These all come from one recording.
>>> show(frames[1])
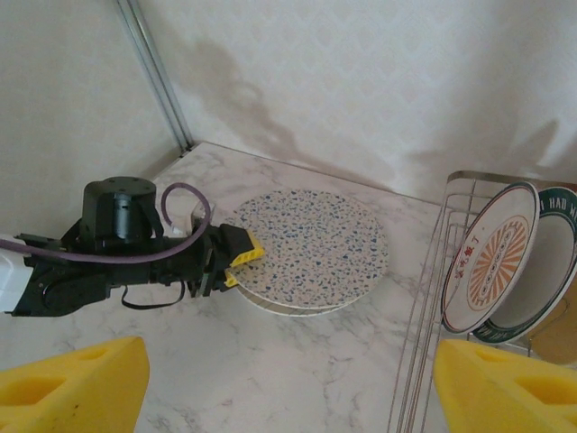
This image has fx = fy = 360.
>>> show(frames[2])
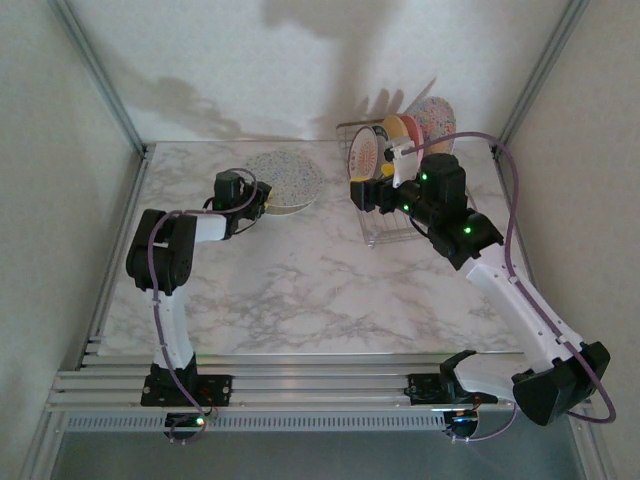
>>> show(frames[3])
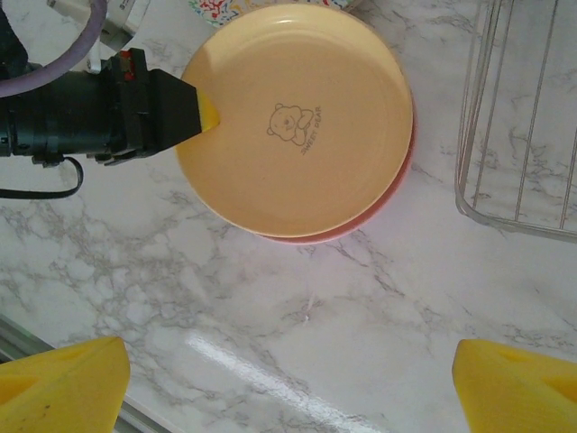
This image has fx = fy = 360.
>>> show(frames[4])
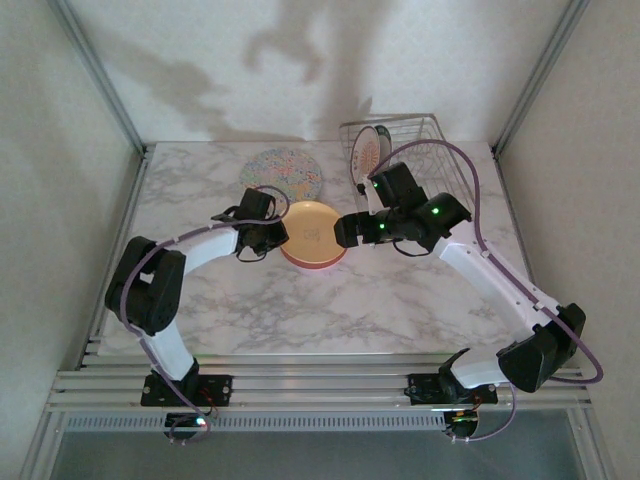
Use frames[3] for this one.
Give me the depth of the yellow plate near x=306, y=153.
roughly 31 centimetres

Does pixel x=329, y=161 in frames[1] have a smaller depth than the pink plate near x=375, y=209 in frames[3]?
no

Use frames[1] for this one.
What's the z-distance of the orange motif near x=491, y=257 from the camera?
roughly 39 centimetres

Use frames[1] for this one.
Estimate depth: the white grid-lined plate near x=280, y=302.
roughly 45 centimetres

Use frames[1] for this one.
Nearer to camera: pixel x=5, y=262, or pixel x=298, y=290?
pixel x=5, y=262

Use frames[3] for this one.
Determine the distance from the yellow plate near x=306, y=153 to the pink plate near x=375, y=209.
roughly 8 centimetres

